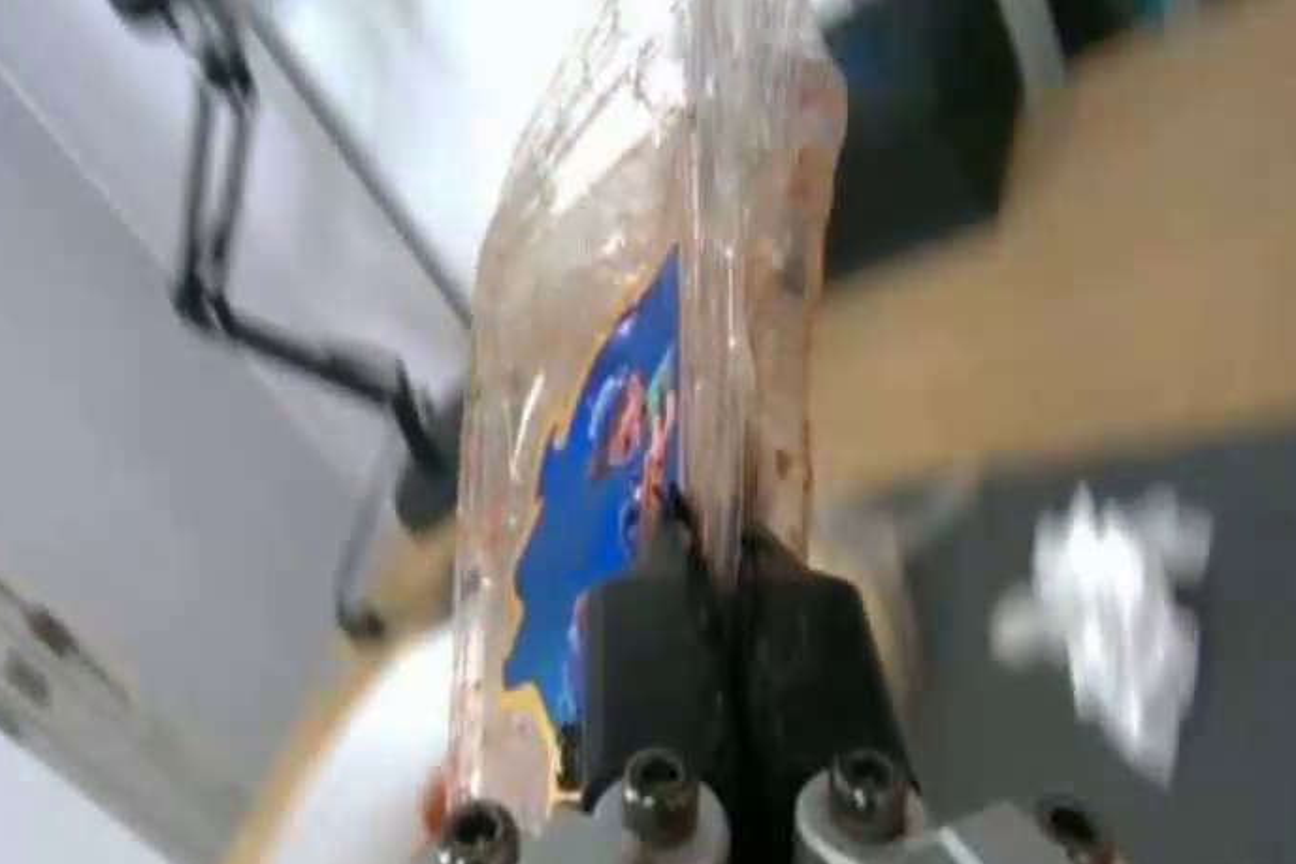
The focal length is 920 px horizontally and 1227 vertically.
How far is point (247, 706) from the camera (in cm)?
117.5
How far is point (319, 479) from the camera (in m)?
1.370
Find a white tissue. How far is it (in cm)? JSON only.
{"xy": [1102, 614], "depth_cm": 34.9}
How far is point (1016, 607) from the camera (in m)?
0.410
